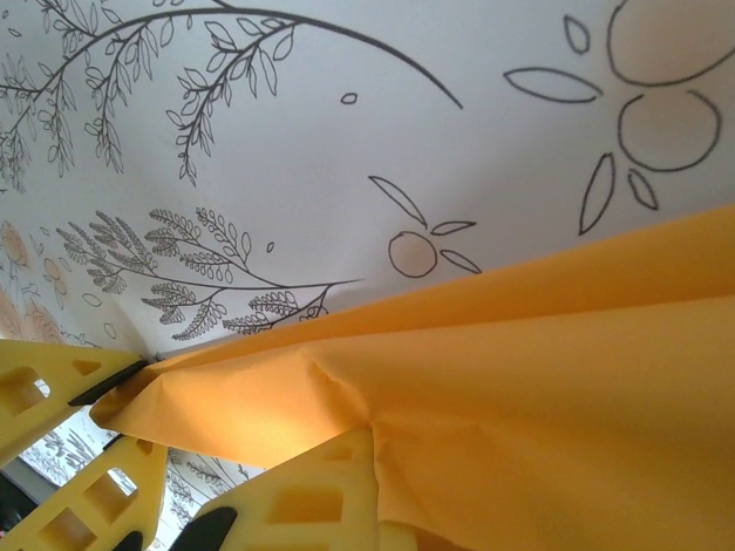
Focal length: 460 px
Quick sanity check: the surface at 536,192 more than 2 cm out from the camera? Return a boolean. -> true
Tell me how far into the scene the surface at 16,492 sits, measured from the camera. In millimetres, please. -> 327 mm
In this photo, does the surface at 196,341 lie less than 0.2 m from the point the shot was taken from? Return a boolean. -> true
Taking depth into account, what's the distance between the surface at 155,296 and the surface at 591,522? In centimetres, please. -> 11.1 cm
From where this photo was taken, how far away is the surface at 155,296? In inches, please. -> 4.8 in
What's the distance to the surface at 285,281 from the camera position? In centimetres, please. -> 9.2 cm
